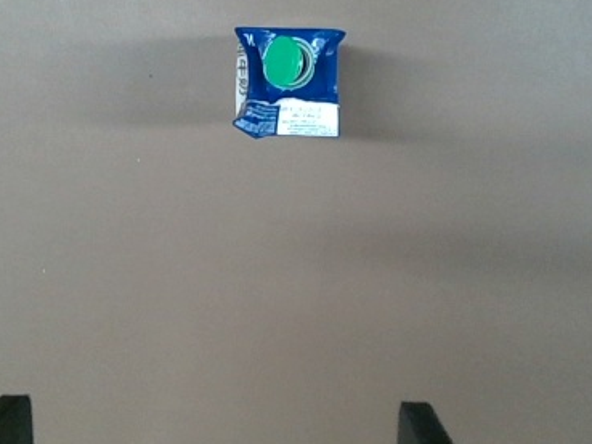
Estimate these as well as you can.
**Give me the range from the camera to the surface at (437, 135).**
606 mm.

**Compute the depth of the surface at (174, 226) in camera coordinates.**
618 mm.

**How much distance separates the camera from the surface at (23, 308)?**
634 mm.

**From the camera, how far is the surface at (26, 361)?**
650 mm.

